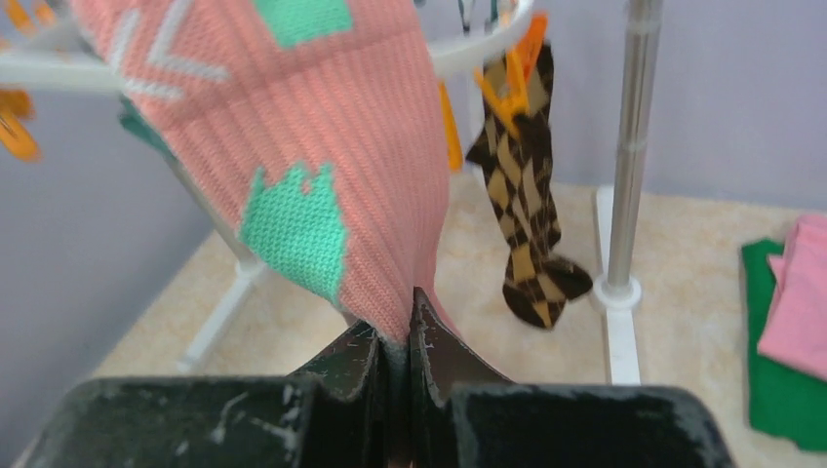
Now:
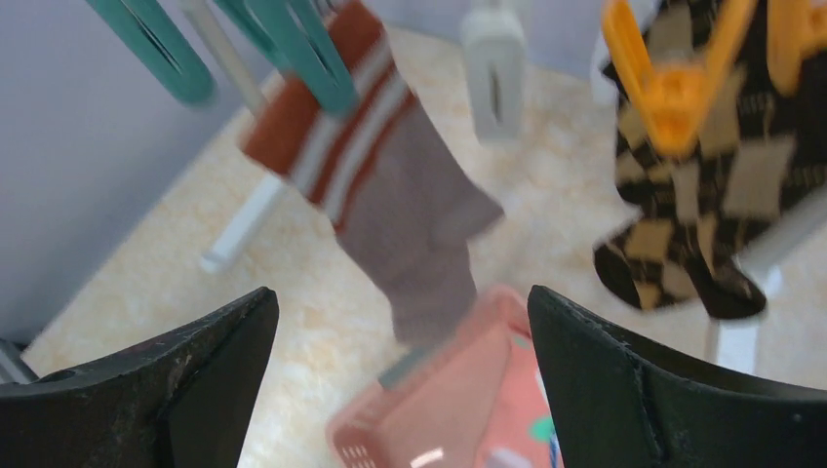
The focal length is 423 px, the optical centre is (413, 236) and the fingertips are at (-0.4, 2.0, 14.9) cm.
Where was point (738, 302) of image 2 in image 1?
[575, 281]
